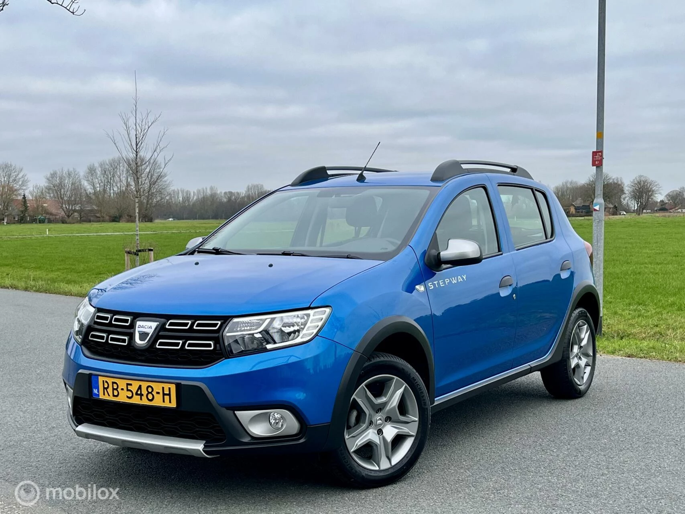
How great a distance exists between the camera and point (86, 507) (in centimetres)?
380

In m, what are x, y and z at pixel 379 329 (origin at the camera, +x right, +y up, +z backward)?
(0.19, -0.38, -3.89)

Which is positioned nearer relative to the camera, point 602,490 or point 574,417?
point 602,490

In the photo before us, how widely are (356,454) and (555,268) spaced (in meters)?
2.54

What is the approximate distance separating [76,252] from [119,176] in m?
17.6

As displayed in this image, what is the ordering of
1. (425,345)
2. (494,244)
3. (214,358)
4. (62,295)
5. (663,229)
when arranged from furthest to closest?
1. (663,229)
2. (62,295)
3. (494,244)
4. (425,345)
5. (214,358)

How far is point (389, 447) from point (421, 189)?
5.76 feet

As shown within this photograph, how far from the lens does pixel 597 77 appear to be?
9914 mm

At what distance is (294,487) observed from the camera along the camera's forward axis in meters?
4.07

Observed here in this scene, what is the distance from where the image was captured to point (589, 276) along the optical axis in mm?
6395

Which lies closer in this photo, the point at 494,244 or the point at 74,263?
the point at 494,244

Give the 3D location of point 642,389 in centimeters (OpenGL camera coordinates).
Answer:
(265, -117, -658)

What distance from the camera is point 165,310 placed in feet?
12.1

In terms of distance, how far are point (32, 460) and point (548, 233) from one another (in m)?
4.10

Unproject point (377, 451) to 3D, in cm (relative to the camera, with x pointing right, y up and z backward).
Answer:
(19, -106, -404)

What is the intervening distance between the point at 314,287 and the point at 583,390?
11.3ft

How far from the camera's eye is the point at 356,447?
12.9ft

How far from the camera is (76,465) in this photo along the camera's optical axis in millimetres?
4477

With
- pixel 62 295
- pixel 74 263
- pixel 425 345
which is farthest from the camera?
pixel 74 263

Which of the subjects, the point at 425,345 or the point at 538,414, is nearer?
the point at 425,345

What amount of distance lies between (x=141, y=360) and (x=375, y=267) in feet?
4.37

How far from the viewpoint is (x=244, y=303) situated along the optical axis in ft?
11.9

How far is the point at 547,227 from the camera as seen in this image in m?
6.02
